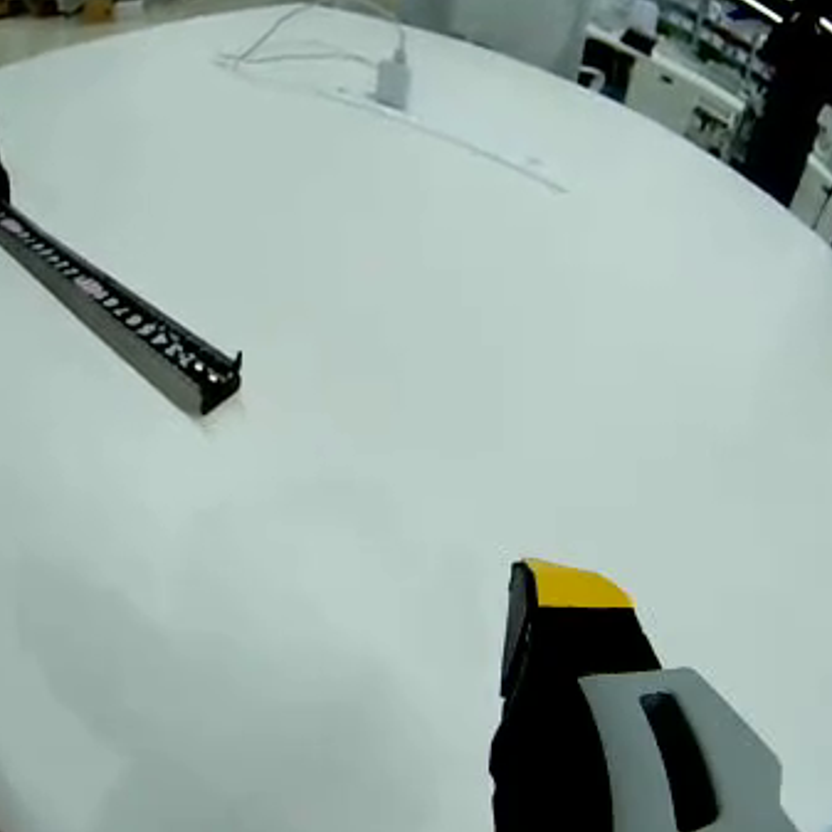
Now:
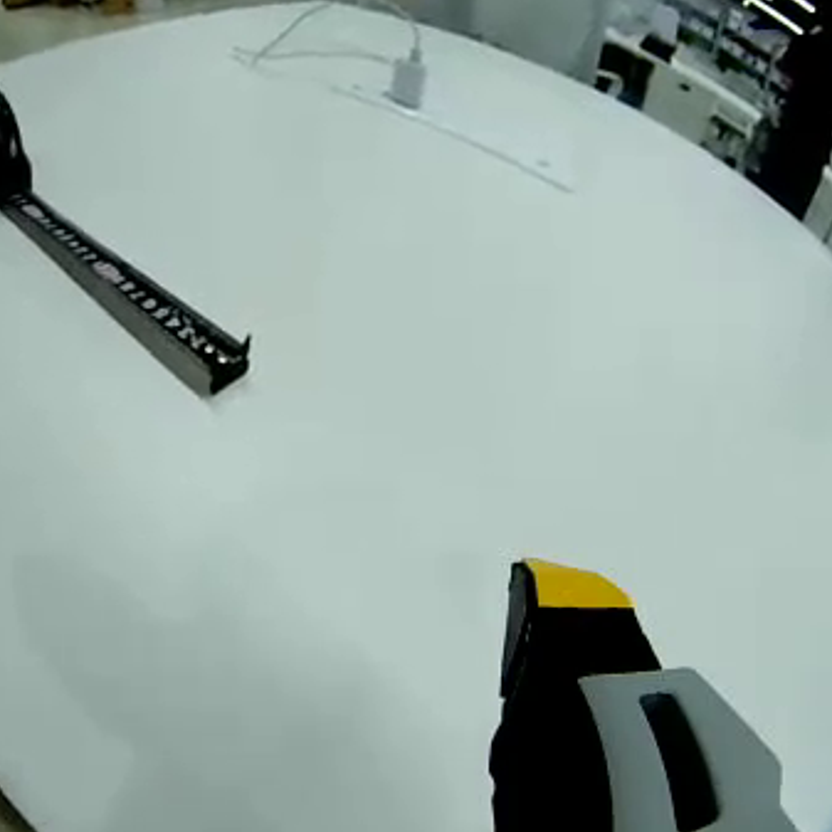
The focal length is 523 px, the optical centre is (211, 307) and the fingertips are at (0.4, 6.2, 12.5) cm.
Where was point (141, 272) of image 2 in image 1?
[125, 287]
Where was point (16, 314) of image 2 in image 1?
out of view
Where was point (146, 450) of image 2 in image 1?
[136, 473]
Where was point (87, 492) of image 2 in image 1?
[76, 517]
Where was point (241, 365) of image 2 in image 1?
[232, 382]
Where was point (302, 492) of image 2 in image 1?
[300, 511]
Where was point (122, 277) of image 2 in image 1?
[105, 292]
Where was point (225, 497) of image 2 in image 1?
[220, 519]
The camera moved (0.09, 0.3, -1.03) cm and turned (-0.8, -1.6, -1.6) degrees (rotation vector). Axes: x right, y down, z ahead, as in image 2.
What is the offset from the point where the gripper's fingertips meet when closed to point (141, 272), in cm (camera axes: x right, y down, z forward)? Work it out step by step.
In image 1: (125, 287)
Lens distortion: small
Corrected for the turn = (125, 287) rotated by (0.8, 1.6, 1.6) degrees = (141, 278)
Shift in y = 278 - 272 = 6 px, too small to triangulate
Depth ≈ 28.4 cm
Right of the camera = (x - centre x) * depth / focal length = (141 - 211) * 28.4 / 523 = -3.8 cm
Down from the camera = (y - centre y) * depth / focal length = (272 - 307) * 28.4 / 523 = -1.9 cm
From the fingertips = (right, down, depth) - fingertips = (-3.8, -1.9, 28.4) - (0.4, 6.2, 12.5) = (-4.2, -8.1, 15.9) cm
If I closed now, would that point be between the fingertips? no
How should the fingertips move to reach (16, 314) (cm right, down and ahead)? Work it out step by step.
In image 1: out of view, so can't triangulate
Depth ≈ 26.8 cm
Right of the camera ≈ -10.5 cm
Down from the camera ≈ 0.4 cm
From the fingertips = (right, down, depth) - fingertips = (-10.5, 0.4, 26.8) - (0.4, 6.2, 12.5) = (-10.9, -5.8, 14.3) cm
If I closed now, would that point be between the fingertips? no
